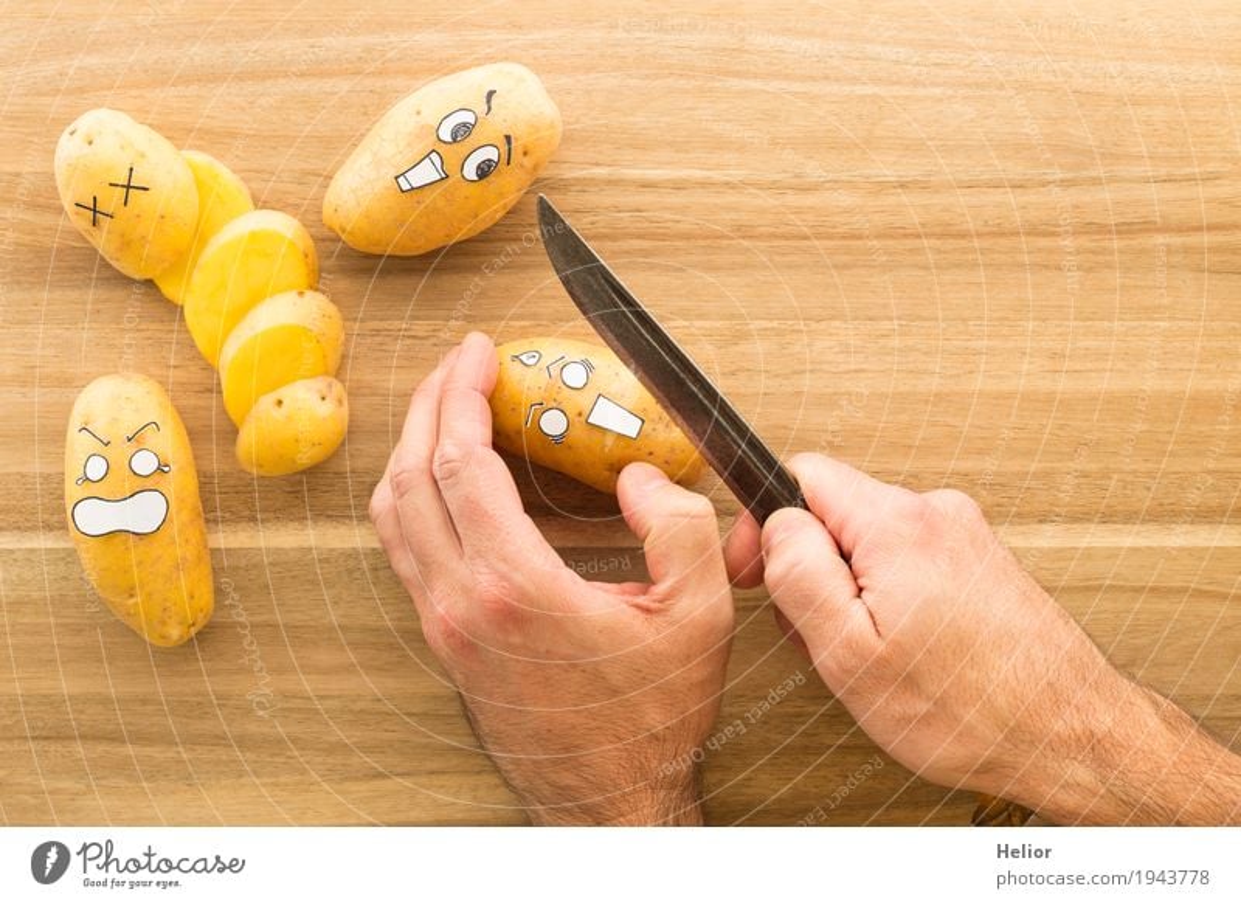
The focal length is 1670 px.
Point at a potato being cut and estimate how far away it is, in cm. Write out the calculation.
Position in the image: (584, 415)
Opposite edges: (500, 374), (701, 469)
Size in the image = sqrt((701 - 500)**2 + (469 - 374)**2) = 222 px
True size ~ 7.5 cm
Depth = focal length * true size / size in the image = 1670 * 7.5 / 222 = 56.4 cm
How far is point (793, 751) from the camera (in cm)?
59.3
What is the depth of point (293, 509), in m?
0.587
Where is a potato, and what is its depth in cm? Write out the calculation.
Position in the image: (137, 508)
Opposite edges: (106, 377), (171, 644)
Size in the image = sqrt((171 - 106)**2 + (644 - 377)**2) = 275 px
True size ~ 9.2 cm
Depth = focal length * true size / size in the image = 1670 * 9.2 / 275 = 55.9 cm
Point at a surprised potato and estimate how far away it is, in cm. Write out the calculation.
Position in the image: (444, 162)
Opposite edges: (338, 233), (546, 93)
Size in the image = sqrt((546 - 338)**2 + (233 - 93)**2) = 251 px
True size ~ 8.4 cm
Depth = focal length * true size / size in the image = 1670 * 8.4 / 251 = 55.9 cm
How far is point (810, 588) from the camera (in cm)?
54.5
